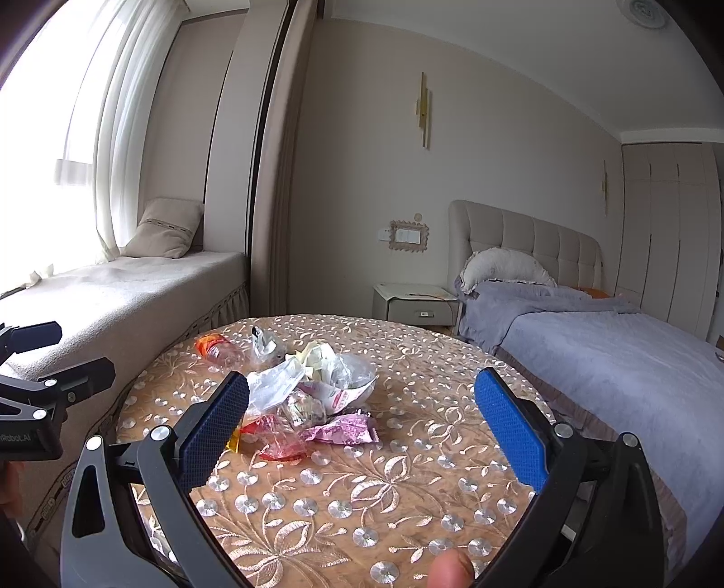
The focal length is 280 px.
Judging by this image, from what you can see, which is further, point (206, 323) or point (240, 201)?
point (240, 201)

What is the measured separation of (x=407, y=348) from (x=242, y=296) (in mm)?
855

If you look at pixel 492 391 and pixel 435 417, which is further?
pixel 435 417

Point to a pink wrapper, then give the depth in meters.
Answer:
(344,430), 0.308 meters

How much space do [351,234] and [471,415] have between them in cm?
151.4

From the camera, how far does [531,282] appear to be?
1682 mm

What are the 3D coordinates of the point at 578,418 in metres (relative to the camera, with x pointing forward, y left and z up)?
(0.691, -0.764, -0.432)

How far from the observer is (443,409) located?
41.7 cm

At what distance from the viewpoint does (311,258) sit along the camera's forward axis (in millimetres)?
1757

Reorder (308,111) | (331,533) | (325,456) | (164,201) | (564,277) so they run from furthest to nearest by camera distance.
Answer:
(564,277) > (308,111) > (164,201) > (325,456) > (331,533)

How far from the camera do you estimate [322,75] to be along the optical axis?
56.85 inches

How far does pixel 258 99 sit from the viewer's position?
1092 mm

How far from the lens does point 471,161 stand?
1758mm

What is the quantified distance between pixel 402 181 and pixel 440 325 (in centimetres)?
96.6

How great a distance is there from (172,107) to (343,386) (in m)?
1.726

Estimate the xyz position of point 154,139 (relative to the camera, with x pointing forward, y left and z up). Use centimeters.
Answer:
(105.4, 118.3, 89.3)

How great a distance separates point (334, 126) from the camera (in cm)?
156.5

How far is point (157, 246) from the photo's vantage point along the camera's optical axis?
101.0 cm
